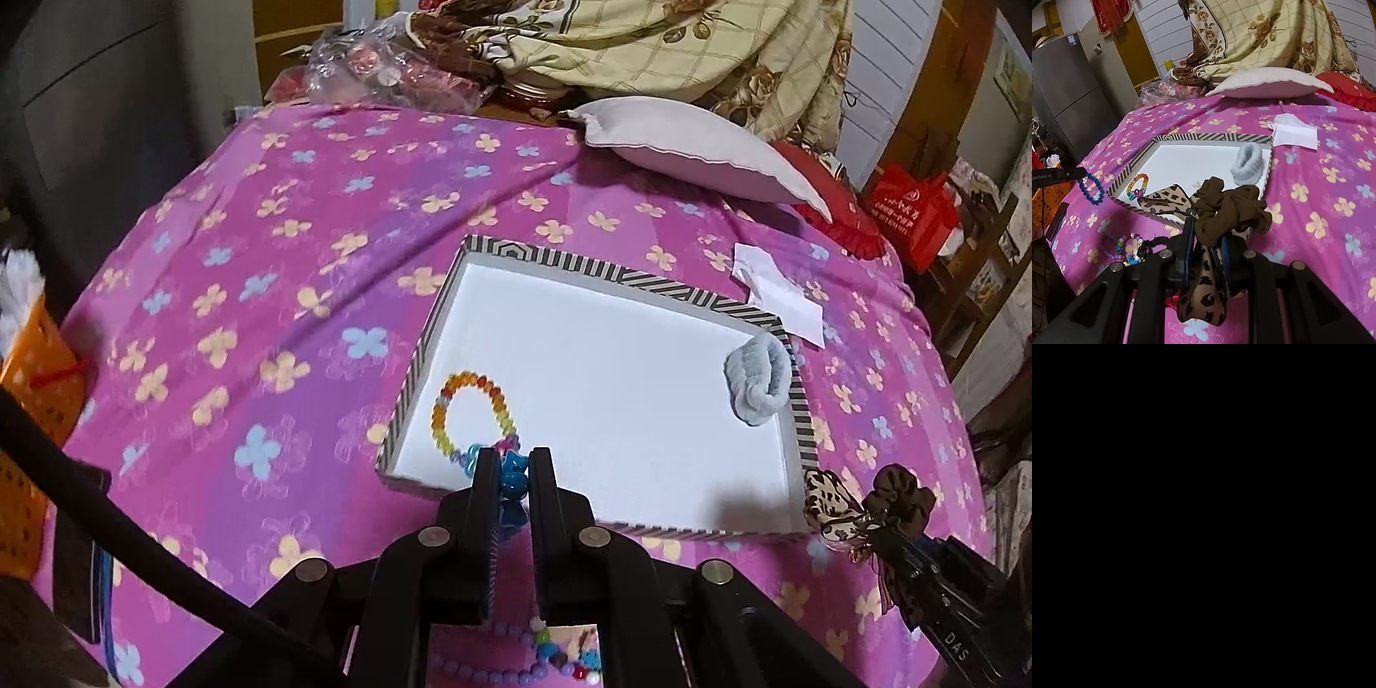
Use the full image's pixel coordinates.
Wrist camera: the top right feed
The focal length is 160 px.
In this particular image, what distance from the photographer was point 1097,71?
127.1 cm

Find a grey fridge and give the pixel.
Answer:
(1071, 98)

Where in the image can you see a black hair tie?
[1155,242]

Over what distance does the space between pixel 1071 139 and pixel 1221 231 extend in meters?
1.44

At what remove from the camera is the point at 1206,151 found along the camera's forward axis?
1.282ft

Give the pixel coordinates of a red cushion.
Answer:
[1349,92]

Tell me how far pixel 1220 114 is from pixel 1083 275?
1.981 feet

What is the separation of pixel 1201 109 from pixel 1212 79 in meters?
0.38

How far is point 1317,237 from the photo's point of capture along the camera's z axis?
174 mm

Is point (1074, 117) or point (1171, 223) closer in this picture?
point (1171, 223)

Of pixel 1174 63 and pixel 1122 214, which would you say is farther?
pixel 1174 63

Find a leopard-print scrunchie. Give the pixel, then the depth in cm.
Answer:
(1203, 296), 7.3 cm

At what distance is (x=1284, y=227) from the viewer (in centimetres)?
20.6

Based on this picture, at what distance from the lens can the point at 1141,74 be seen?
1205 mm

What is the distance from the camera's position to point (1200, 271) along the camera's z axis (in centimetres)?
8.9

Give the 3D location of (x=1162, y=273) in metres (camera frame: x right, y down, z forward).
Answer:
(-0.020, 0.048, 0.064)

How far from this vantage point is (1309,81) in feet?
1.21

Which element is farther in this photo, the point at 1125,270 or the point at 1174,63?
the point at 1174,63

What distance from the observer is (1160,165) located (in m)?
0.41

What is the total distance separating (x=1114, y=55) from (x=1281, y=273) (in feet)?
6.22

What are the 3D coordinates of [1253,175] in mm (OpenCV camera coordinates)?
(83, 6, 267)

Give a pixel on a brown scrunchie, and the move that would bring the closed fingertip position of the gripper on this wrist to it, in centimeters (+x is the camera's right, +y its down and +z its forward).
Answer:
[1230, 209], offset (1.5, -2.0, -2.9)
